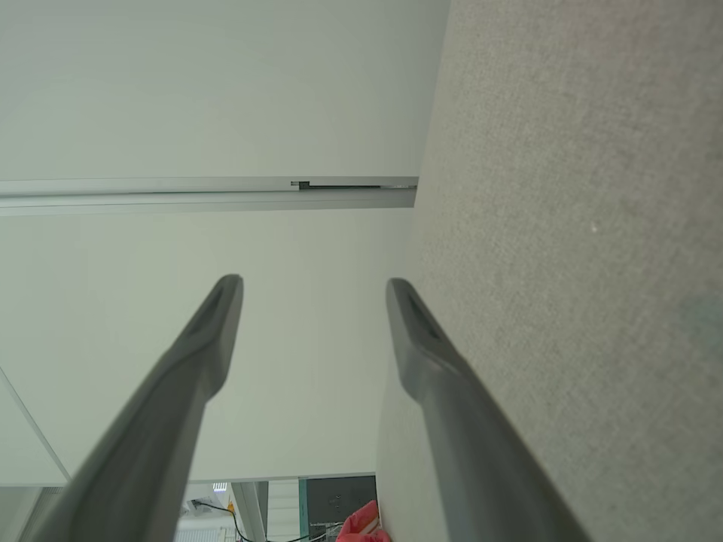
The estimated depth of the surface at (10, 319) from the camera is 71.7 centimetres.
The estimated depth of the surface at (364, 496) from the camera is 224.9 centimetres.
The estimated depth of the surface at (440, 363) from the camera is 8.0 centimetres.
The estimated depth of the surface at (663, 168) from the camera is 13.4 centimetres.
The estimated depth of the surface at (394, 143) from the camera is 67.1 centimetres.
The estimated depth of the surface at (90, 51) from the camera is 50.4 centimetres.
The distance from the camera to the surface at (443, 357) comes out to 8.1 centimetres.
